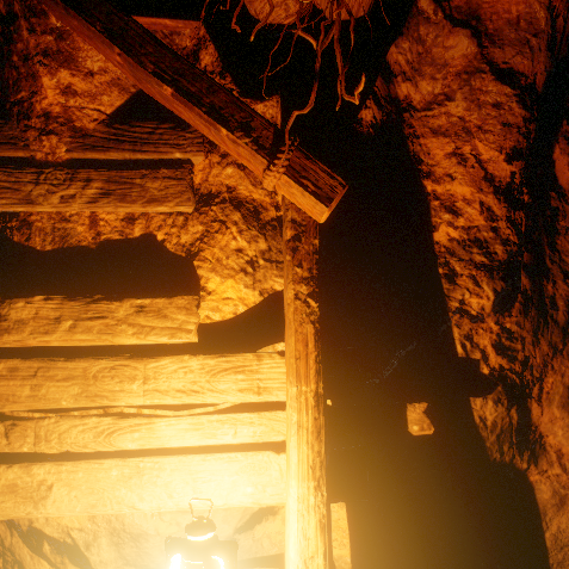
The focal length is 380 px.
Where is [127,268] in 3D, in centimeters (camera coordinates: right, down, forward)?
(-89, -9, 215)

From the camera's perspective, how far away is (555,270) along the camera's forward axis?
8.29 feet

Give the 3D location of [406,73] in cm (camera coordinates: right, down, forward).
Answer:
(74, -129, 233)

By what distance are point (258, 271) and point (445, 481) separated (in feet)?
5.59

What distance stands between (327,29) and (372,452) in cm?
233

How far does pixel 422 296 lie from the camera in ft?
7.64

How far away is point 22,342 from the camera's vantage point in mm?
1877

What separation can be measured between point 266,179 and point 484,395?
1.82m

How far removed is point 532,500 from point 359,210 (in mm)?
2258

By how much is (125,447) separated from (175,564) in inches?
27.1

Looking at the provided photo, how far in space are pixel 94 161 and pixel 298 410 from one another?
5.58 ft

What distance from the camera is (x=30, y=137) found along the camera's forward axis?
79.0 inches

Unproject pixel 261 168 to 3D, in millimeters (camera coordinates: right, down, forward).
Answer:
(-104, -528, 1731)

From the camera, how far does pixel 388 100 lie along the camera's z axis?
2.26 meters

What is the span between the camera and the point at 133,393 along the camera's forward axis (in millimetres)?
1884

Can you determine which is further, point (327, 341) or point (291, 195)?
point (327, 341)

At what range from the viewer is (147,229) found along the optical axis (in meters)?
2.20

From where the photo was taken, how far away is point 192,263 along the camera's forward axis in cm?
209

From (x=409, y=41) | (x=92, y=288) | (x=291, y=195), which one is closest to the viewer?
(x=291, y=195)

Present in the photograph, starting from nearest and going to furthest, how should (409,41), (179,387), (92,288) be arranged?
(179,387) → (92,288) → (409,41)

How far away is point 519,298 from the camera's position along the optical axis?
2.37m

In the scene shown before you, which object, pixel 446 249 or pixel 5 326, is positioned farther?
pixel 446 249

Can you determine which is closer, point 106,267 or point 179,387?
point 179,387
